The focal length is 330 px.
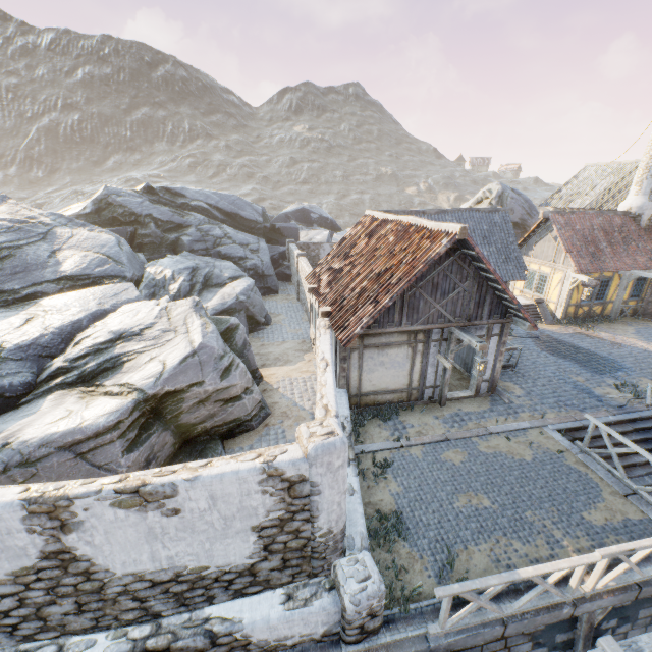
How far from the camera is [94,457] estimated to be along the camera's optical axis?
6930 mm

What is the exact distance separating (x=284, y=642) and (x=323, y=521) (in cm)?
180

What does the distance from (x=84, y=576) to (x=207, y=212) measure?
23993 mm

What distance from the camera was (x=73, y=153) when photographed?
68.2 m

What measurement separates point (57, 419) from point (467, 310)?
11.0m

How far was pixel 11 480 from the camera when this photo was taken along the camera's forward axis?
6.50 meters

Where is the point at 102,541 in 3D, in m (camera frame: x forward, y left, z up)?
(4.86, 3.34, -3.21)

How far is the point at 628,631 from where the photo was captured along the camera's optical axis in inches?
266

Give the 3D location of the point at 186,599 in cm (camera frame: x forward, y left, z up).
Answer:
(568, 242, -477)

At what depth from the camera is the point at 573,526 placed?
7.23 m

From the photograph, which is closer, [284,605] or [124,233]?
[284,605]

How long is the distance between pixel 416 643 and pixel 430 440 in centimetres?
493

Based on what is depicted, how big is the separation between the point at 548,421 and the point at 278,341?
1130cm

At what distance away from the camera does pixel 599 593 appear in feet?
19.8

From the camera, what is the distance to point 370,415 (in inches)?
419

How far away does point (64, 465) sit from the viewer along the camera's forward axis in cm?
677

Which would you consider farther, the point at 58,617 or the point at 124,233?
the point at 124,233

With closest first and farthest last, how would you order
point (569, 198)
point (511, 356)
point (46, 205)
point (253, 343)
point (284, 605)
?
1. point (284, 605)
2. point (511, 356)
3. point (253, 343)
4. point (569, 198)
5. point (46, 205)

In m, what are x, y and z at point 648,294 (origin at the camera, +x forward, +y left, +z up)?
(18.69, -18.48, 1.78)

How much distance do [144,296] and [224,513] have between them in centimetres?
1367

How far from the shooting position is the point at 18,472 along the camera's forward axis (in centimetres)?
654

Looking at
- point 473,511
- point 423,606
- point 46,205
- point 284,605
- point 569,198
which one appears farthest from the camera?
point 46,205

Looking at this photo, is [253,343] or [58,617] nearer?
[58,617]
